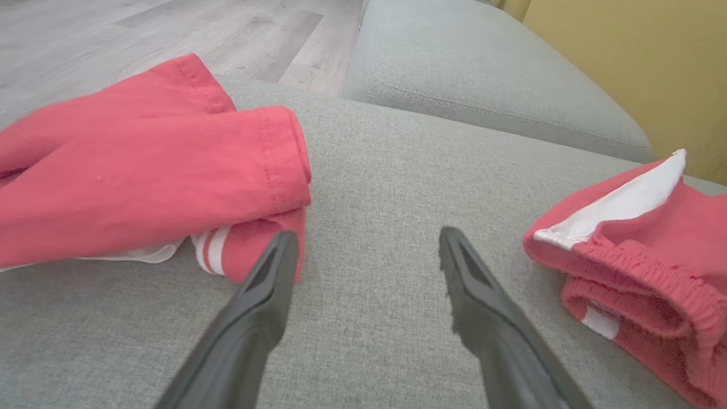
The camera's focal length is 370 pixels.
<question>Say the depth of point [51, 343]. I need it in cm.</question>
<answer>15.6 cm</answer>
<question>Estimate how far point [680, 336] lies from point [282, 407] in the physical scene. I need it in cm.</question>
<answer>18.7 cm</answer>
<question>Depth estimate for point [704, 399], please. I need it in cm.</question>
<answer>17.7 cm</answer>
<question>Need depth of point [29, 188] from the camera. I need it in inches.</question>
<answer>6.0 in</answer>
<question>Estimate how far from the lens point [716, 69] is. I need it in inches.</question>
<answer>23.3 in</answer>
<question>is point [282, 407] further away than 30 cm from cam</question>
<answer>No</answer>
